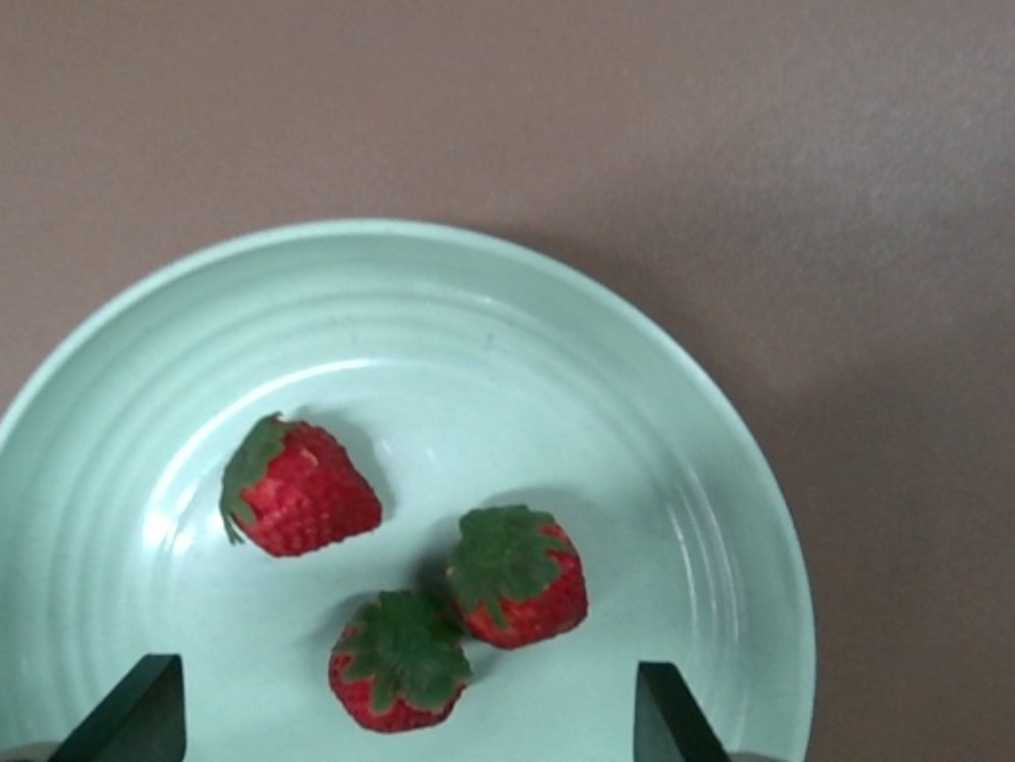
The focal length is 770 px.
Side to side, the width of the red strawberry at column 297, row 495 is about 3 cm.
The distance from the mint-green plate at column 481, row 377 to the red strawberry at column 297, row 495 is 5 cm.
